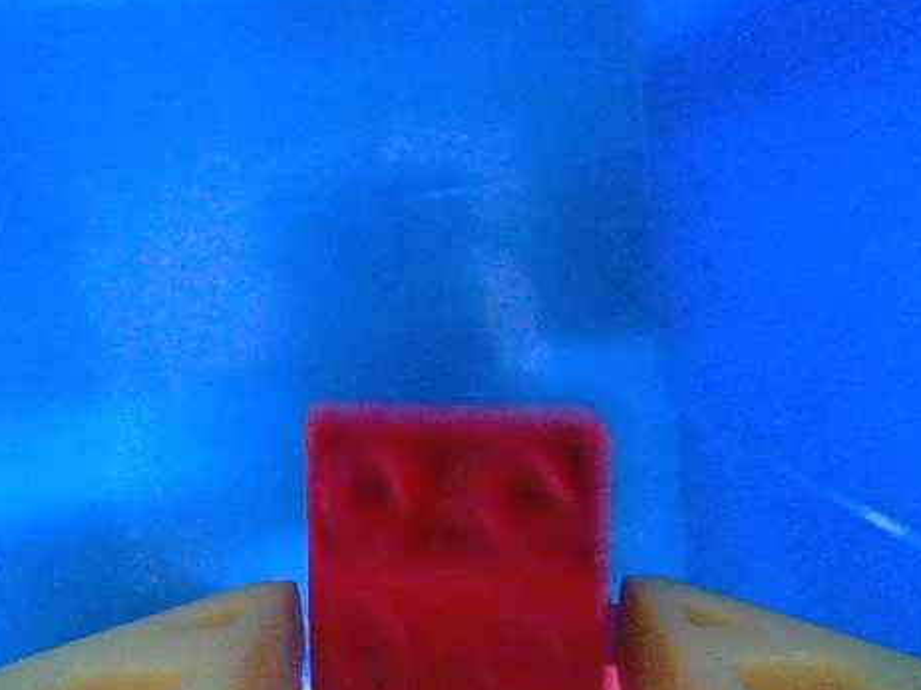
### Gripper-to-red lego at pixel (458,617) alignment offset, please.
0.000 m to the right / 0.010 m up.

